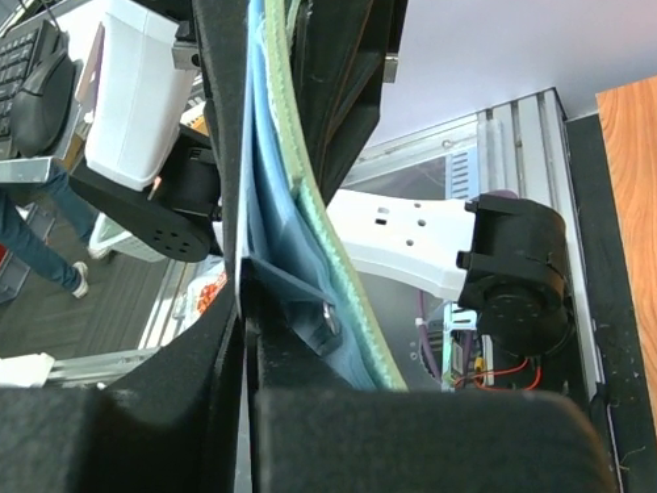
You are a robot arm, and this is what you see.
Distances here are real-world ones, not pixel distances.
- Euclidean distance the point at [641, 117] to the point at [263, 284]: 586 millimeters.
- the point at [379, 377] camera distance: 102 millimeters.
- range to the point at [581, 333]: 495 millimeters.
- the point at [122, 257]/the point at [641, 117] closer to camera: The point at [641, 117].
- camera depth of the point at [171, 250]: 455 millimeters.
